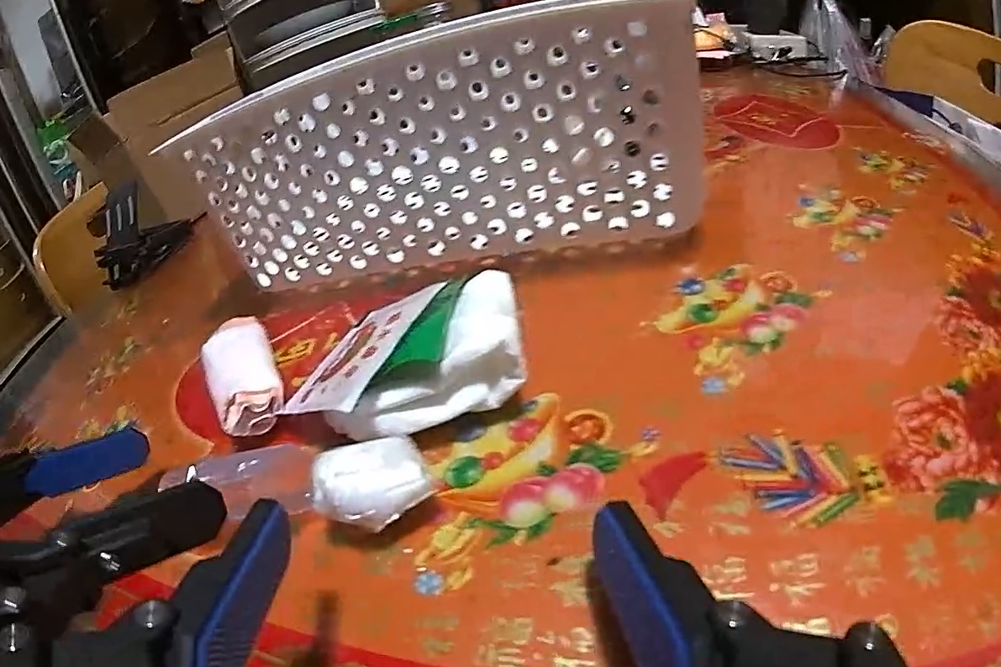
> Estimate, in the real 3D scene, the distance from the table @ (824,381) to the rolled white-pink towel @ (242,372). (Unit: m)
approx. 0.234 m
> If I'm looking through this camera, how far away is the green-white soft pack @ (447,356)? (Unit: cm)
approx. 17.3 cm
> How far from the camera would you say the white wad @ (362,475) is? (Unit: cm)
approx. 15.1 cm
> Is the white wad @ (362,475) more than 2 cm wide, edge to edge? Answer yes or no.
yes
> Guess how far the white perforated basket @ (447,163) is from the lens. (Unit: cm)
approx. 22.2 cm
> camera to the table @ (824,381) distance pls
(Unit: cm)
approx. 14.9 cm
